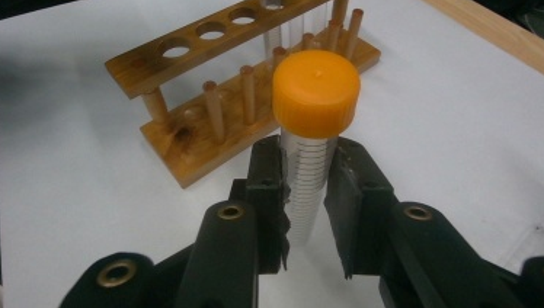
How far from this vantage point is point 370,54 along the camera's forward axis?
0.320 m

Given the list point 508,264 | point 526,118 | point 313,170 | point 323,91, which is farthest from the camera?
point 526,118

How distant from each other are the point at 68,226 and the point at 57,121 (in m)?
0.113

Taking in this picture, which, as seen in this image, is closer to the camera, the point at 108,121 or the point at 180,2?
the point at 108,121

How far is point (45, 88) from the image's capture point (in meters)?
0.316

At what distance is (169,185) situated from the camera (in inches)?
9.85

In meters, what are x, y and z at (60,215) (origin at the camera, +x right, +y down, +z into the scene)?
(-0.157, 0.046, 0.236)

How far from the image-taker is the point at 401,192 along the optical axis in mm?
246

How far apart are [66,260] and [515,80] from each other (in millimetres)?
429

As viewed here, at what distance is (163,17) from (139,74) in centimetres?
23.0

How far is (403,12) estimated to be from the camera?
39.2 centimetres

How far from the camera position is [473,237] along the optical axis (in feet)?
0.734

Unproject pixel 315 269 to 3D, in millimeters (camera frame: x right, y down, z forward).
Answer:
(30, 77, 212)

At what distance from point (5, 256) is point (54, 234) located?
31 millimetres

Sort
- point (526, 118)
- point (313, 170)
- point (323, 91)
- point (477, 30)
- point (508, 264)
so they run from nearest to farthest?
point (323, 91) → point (313, 170) → point (508, 264) → point (526, 118) → point (477, 30)

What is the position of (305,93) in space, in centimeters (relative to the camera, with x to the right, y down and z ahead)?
(0.7, -1.2, 6.5)

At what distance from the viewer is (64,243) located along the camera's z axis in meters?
0.224

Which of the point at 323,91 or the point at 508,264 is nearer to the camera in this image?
the point at 323,91

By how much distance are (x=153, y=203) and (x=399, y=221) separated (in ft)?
0.693

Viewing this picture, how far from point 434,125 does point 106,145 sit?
0.291m

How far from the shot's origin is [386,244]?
0.247 ft

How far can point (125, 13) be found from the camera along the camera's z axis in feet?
1.289

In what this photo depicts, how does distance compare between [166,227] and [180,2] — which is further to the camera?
[180,2]
